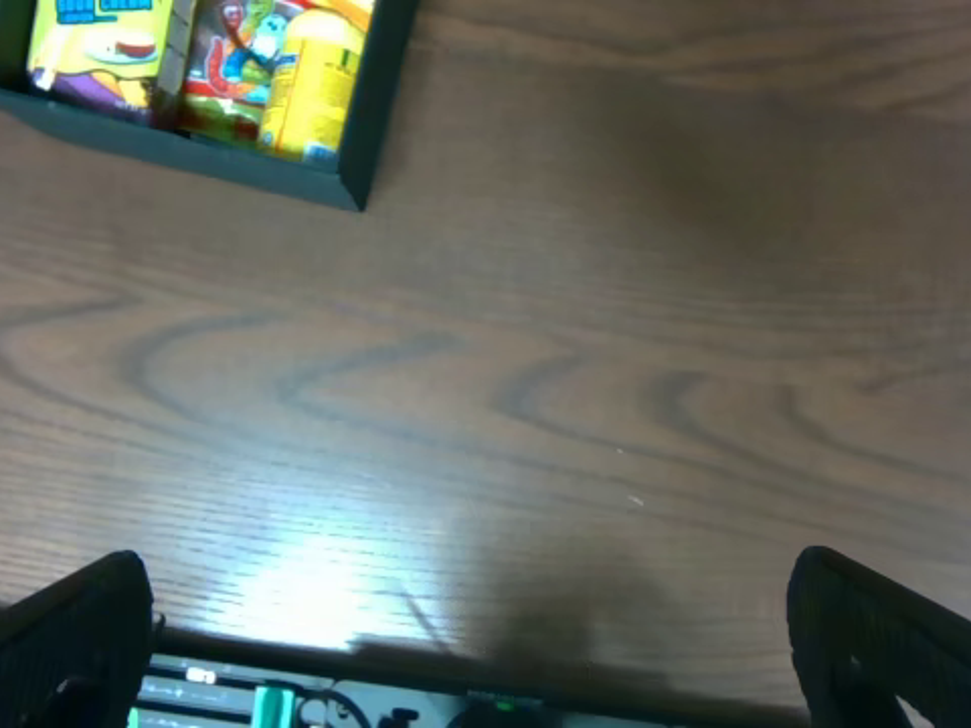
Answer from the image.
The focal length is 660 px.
| TCP lateral offset to the box at 336,189 | 3 inches left. |
| the box at 336,189 offset from fingertips along pointing direction | 12 inches. |
